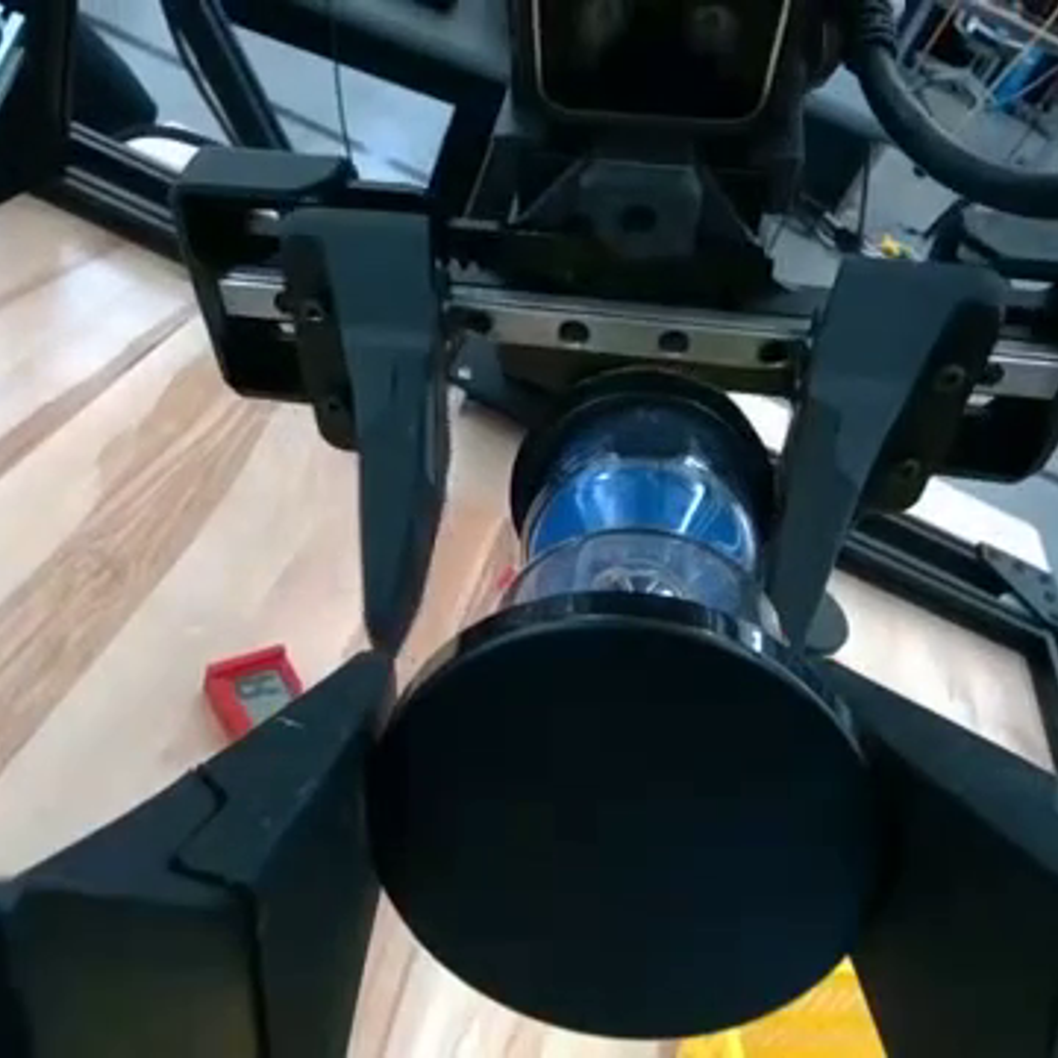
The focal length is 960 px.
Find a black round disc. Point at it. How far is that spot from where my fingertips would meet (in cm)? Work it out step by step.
Where the fingertips would meet: at (598, 698), depth ≈ 10.9 cm
Black round disc: at (627, 833), depth ≈ 8.2 cm
Forward = object depth − fingertip depth = 8.2 − 10.9 = -2.7 cm
Right of the fingertips ≈ 0.0 cm
Down from the fingertips ≈ 0.7 cm
Total distance = √(forward² + right² + down²) = √((-2.7)² + 0.0² + 0.7²) = 2.8 cm
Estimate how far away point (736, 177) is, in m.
0.183
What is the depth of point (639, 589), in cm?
9.2
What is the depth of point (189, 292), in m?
0.594
